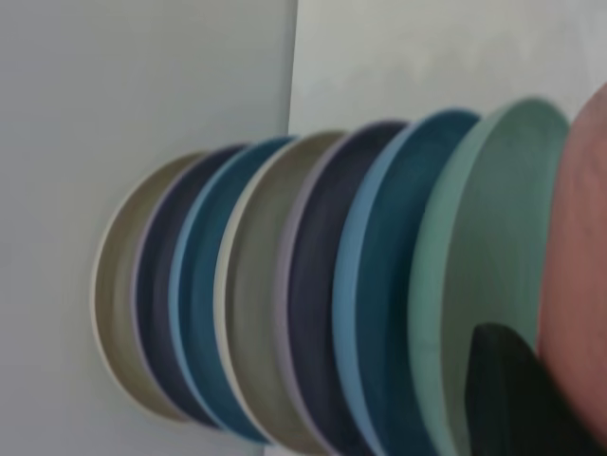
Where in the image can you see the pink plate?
(579,285)

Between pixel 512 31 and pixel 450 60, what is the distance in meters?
0.05

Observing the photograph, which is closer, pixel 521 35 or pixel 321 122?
pixel 521 35

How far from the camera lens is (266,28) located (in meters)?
0.56

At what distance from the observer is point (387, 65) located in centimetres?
49.6

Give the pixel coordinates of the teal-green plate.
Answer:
(493, 247)

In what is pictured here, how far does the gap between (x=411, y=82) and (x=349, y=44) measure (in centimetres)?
8.0

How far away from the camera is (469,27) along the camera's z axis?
448 mm

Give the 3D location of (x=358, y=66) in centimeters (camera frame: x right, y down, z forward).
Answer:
(4.3, -14.9, 51.6)

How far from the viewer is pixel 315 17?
1.805ft

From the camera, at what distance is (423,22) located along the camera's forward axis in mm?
476

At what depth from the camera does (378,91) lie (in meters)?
0.50

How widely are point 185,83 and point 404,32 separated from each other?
0.623 feet

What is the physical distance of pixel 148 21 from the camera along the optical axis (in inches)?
19.22

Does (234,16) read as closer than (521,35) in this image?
No

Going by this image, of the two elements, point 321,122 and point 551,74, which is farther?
point 321,122

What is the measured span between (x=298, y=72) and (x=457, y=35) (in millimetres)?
162

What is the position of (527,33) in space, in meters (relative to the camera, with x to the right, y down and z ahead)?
(0.155, -0.143, 0.417)

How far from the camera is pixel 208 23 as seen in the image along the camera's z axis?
0.52 meters
